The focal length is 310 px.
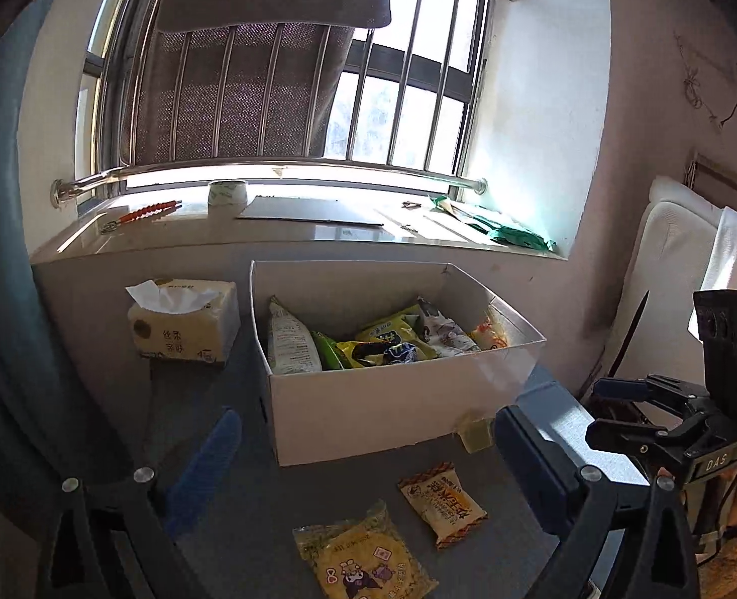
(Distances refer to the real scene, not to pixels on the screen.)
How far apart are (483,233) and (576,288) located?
36.1 centimetres

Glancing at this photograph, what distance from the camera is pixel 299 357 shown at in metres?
0.313

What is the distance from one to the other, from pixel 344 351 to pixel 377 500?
0.163m

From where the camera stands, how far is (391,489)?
247 millimetres

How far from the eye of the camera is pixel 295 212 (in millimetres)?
587

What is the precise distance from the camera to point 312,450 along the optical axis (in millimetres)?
249

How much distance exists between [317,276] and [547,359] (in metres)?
0.869

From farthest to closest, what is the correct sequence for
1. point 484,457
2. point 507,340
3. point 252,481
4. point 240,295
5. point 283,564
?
point 240,295, point 507,340, point 484,457, point 252,481, point 283,564

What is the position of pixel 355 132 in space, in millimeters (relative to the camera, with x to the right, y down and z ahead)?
(-36, -480, 795)

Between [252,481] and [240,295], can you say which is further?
[240,295]

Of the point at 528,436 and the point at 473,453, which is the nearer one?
the point at 528,436

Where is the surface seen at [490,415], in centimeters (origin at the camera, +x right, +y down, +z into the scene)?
(14.6, 13.7, 33.1)

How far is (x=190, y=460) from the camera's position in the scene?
6.9 centimetres

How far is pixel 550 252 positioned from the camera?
0.722 meters

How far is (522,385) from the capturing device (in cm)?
32.6

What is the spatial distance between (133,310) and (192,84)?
26.63 inches

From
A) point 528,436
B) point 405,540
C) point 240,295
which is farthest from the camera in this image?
point 240,295

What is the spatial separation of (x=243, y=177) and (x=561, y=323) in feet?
3.434

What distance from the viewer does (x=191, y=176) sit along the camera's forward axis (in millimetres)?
782

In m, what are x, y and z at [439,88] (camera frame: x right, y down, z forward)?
(0.219, -0.664, 0.786)

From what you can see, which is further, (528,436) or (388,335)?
(388,335)

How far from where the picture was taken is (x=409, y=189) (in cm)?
107.5

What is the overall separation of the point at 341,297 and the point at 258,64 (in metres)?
0.706
